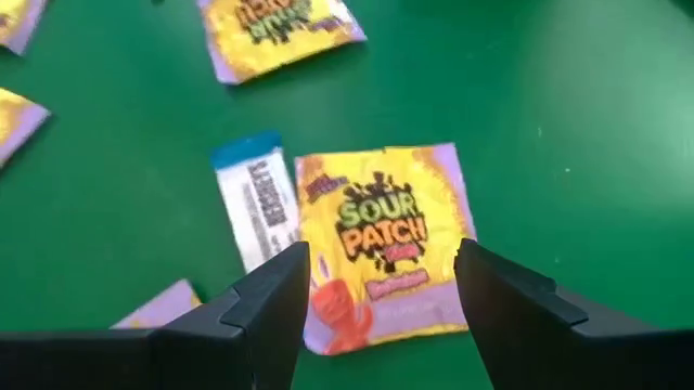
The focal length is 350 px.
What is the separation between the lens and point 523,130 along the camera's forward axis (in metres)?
0.169

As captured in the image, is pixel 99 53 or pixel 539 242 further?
pixel 99 53

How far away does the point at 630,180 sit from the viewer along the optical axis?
0.523ft

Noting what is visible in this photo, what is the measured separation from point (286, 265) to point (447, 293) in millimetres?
80

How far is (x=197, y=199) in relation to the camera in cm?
16.1

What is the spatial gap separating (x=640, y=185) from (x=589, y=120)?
38mm

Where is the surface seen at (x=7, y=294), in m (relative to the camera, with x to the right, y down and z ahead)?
(-0.148, 0.042, 0.149)

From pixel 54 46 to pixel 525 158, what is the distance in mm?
259

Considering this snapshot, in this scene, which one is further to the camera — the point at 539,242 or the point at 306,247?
the point at 539,242

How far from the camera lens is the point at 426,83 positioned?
0.590ft

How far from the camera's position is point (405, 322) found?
13.4 cm

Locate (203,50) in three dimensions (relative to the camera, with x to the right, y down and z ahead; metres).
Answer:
(-0.082, -0.079, 0.191)

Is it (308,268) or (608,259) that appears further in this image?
(608,259)

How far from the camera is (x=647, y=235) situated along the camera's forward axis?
5.93 inches

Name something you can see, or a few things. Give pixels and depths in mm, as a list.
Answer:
- yellow packet [385, 244]: 142 mm

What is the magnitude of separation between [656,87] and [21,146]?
0.320 meters

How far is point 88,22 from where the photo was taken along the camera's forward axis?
0.657 ft

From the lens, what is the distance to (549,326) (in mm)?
62
